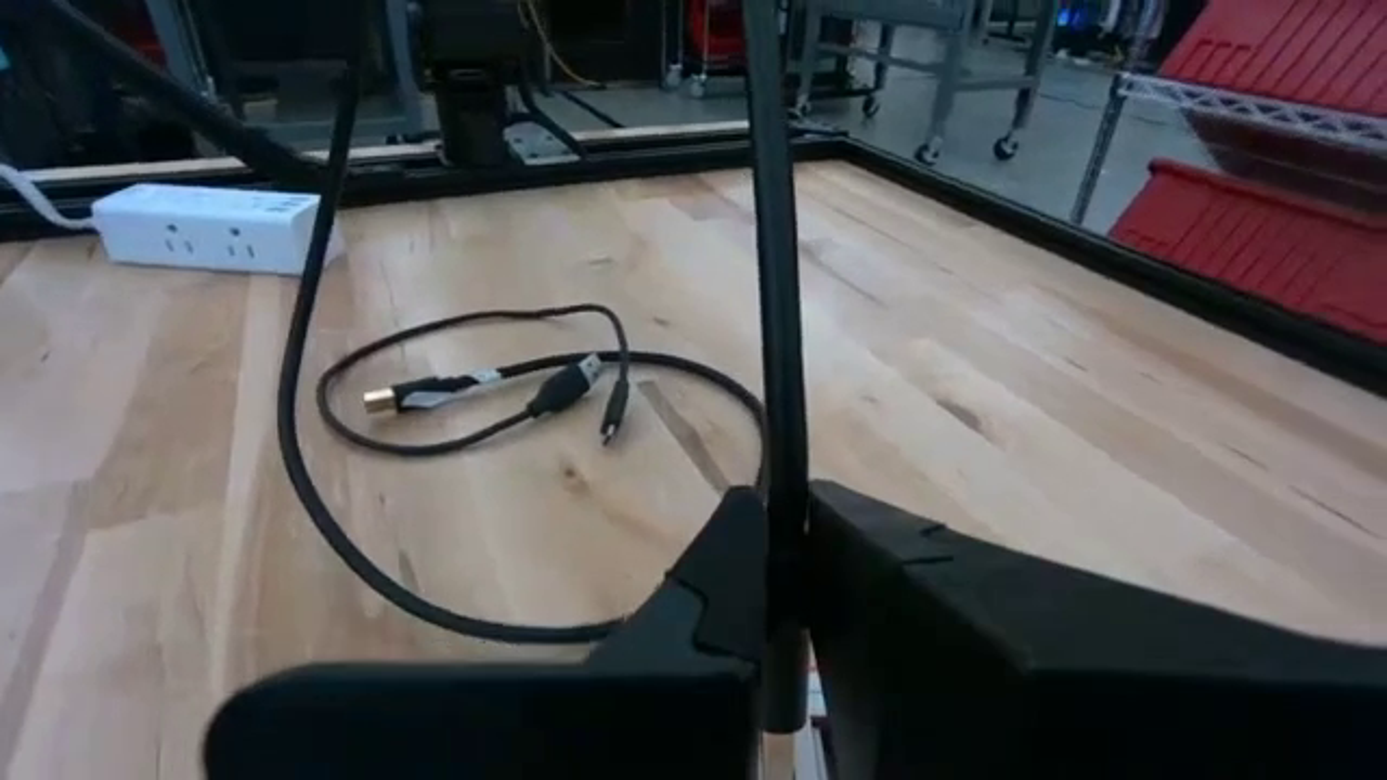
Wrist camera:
Prompt: If each object's y is its pixel distance from the top edge of the image, which is farther from zero, the white power strip or the black USB plug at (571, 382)?
Response: the black USB plug

Prompt: In an unaltered print of this photo, which half, right or left, should you tell a friend to check for the white power strip?
Response: left

Prompt: Which side of the black USB plug needs a block so the white power strip can't slide sideways into it, right or left, from the camera's view?
Response: left

